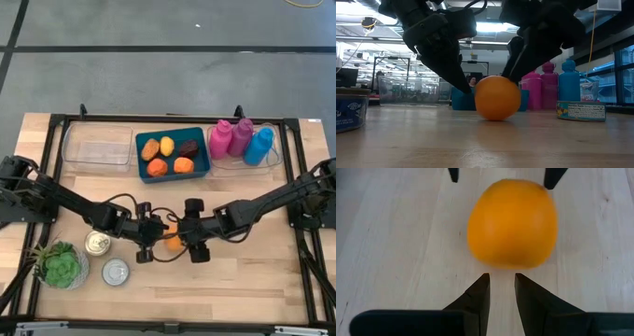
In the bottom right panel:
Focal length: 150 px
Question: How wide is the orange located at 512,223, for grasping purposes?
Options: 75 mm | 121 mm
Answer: 75 mm

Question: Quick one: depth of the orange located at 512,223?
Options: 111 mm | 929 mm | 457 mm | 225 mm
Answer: 111 mm

